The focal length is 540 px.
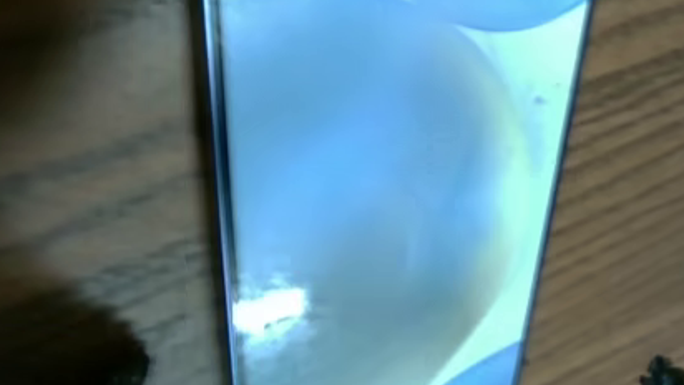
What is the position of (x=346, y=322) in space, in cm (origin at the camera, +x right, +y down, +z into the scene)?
(0.1, 2.6, 10.8)

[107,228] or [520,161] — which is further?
[520,161]

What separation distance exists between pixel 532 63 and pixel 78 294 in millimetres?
90

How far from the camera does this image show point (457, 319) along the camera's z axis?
0.122 metres

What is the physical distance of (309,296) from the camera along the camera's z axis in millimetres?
102

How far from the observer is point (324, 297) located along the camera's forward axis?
0.103 metres

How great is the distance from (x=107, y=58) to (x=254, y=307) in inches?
1.86

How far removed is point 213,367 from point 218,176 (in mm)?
42

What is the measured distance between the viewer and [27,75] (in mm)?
77

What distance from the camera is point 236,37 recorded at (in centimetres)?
7.9

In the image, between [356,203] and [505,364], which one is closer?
[356,203]

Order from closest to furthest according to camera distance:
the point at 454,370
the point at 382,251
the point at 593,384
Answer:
the point at 382,251 < the point at 454,370 < the point at 593,384

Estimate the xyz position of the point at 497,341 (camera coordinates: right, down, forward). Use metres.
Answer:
(0.039, 0.037, 0.132)

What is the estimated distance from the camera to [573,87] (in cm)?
11.1

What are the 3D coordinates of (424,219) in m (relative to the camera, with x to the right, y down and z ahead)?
(0.017, 0.005, 0.106)

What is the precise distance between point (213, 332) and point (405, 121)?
54 millimetres

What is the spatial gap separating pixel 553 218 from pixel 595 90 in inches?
1.35

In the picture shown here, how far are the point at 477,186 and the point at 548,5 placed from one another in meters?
0.037

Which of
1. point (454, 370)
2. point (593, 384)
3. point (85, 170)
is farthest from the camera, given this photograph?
point (593, 384)

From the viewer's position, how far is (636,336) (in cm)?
18.5

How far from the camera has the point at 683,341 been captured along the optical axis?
0.205 meters

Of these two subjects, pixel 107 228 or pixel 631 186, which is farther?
pixel 631 186

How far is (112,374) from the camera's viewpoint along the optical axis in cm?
9.3
